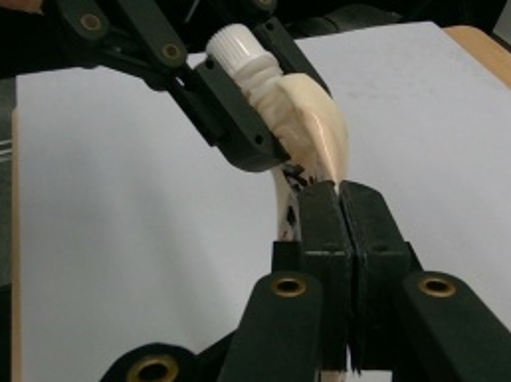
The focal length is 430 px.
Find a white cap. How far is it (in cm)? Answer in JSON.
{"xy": [232, 46], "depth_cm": 13.7}
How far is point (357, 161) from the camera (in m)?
0.389
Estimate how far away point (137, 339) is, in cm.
26.8
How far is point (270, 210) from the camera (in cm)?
34.3
